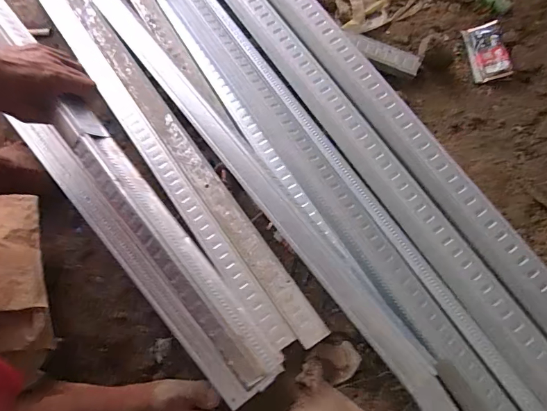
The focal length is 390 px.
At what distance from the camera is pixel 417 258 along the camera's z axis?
0.456 metres

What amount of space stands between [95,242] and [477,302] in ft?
1.599

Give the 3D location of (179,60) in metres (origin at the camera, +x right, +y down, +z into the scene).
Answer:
(-0.148, -0.227, 0.615)

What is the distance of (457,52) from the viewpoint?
61.9 centimetres

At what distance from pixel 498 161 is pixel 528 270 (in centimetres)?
21.9

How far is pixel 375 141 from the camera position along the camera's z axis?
0.466 metres

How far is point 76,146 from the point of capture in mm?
427

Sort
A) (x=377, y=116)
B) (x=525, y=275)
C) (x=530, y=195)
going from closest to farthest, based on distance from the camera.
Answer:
1. (x=525, y=275)
2. (x=377, y=116)
3. (x=530, y=195)

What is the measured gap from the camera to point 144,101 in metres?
0.579

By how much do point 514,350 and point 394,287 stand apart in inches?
5.20

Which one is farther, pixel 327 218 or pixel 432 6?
pixel 432 6

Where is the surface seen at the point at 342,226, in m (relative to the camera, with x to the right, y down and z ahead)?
(0.086, 0.026, 0.485)

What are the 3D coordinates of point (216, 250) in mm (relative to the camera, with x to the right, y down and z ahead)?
(-73, 59, 504)

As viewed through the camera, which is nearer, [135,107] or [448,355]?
[448,355]

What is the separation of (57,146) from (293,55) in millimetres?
340

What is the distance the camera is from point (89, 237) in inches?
21.58

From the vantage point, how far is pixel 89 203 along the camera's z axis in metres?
0.502

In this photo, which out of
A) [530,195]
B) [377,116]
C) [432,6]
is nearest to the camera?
[377,116]

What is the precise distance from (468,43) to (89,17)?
607 mm

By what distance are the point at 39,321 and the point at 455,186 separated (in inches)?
18.77

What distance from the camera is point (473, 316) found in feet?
1.404

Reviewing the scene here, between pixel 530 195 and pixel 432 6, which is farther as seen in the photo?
pixel 432 6

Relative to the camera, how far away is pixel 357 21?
0.638m
